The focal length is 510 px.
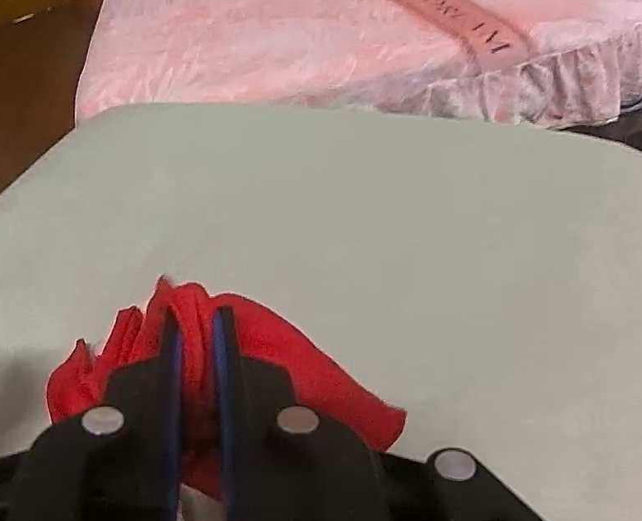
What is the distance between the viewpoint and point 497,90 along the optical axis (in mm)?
735

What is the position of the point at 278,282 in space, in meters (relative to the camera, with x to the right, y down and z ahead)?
(-0.027, 0.014, 0.322)

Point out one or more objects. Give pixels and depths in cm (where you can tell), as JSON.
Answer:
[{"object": "table", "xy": [362, 221], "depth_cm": 35.2}, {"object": "red cloth", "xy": [325, 377]}]

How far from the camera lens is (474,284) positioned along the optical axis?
1.009 feet

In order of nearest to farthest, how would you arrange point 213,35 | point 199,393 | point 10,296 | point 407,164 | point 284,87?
point 199,393 → point 10,296 → point 407,164 → point 284,87 → point 213,35

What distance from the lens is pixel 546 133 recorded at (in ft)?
1.298

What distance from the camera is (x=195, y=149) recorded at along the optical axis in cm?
43.1

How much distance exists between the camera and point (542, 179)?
0.363m

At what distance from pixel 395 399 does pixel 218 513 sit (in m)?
0.105

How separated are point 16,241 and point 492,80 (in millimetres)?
683

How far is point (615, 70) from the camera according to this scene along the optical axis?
0.775 meters

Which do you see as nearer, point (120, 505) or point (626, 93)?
point (120, 505)

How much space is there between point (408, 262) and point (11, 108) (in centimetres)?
212.6

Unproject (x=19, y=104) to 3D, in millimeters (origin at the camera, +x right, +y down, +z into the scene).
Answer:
(-1283, -665, 1839)

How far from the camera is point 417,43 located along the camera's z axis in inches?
27.80

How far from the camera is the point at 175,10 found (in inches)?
35.87

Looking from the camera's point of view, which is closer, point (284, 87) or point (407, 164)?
point (407, 164)

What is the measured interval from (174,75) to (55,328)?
503 mm
